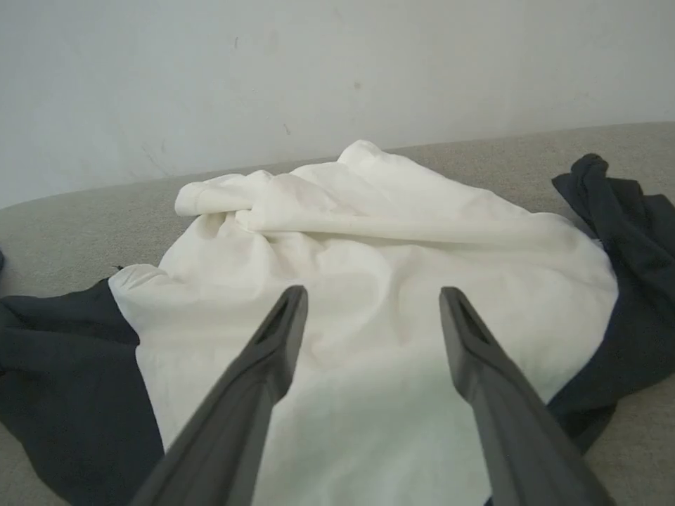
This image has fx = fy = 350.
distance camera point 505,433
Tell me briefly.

The camera's distance to point 505,433 comes out to 68 millimeters.

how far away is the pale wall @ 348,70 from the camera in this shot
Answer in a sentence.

Relative to the camera, the pale wall @ 348,70 sits at a depth of 483 millimeters.

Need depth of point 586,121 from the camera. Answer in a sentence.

Relative to the camera, point 586,121 sits at a depth of 462 millimeters.

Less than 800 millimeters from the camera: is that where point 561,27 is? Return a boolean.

true

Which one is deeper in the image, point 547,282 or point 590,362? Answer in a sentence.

Between point 590,362 and point 547,282, the more distant from the lens is point 547,282.

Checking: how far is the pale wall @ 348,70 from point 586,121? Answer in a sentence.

The pale wall @ 348,70 and point 586,121 sit about 349 millimeters from each other.

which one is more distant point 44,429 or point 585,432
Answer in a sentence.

Of point 44,429 and point 585,432, the more distant from the viewpoint is point 44,429.

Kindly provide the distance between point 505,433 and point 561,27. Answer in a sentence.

Measured in 3D, the distance from point 505,433 to point 561,27 is 513 millimeters.

